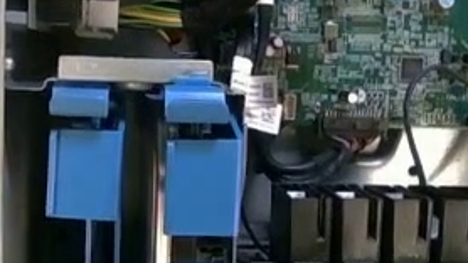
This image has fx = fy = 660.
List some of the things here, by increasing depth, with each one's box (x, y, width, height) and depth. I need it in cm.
- blue plastic drive bracket: [45, 83, 80, 140], 19.2 cm
- blue plastic drive bracket: [163, 79, 81, 159], 19.3 cm

